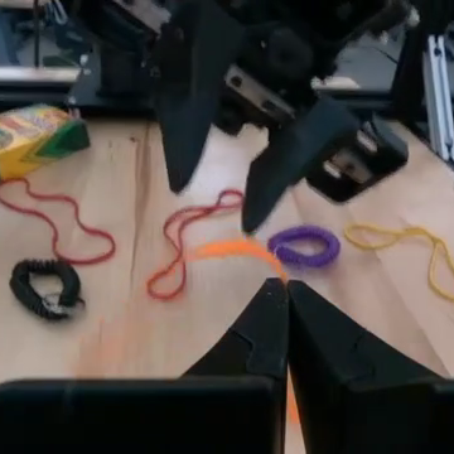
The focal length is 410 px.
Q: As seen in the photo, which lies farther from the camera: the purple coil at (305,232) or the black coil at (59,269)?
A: the purple coil
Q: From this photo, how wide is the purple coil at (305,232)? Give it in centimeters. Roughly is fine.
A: 5 cm
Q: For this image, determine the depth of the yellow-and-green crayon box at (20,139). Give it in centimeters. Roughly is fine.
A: 37 cm
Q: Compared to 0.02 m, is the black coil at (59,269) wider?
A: yes
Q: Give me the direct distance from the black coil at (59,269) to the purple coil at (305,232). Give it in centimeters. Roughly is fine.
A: 18 cm
